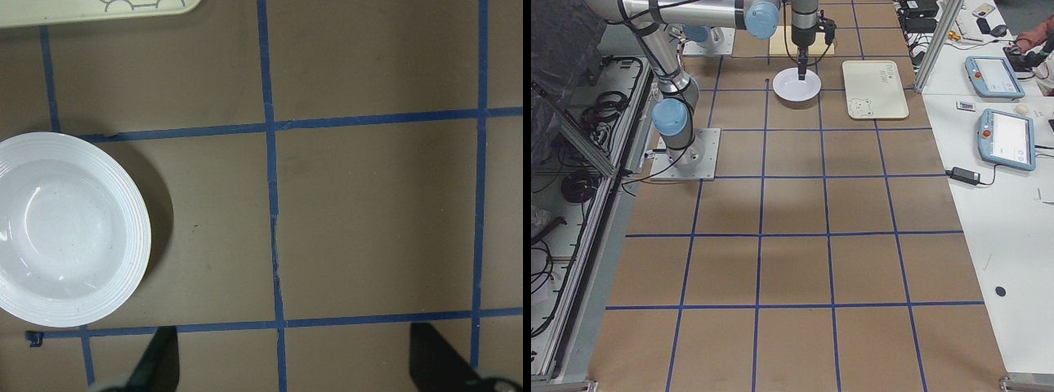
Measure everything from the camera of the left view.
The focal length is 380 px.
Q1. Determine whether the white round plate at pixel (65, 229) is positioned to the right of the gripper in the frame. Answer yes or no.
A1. no

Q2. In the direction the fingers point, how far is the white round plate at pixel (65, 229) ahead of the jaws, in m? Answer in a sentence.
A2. Along the tool axis, the white round plate at pixel (65, 229) sits beyond the tool tip by 0.290 meters.

